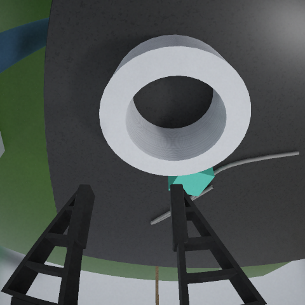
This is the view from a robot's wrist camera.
Along the viewing direction, how far away is the roll of tape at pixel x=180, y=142? Give it in cm. Leave out the unit.

19.2

Before grasping the roll of tape, does the gripper need to go left?

no

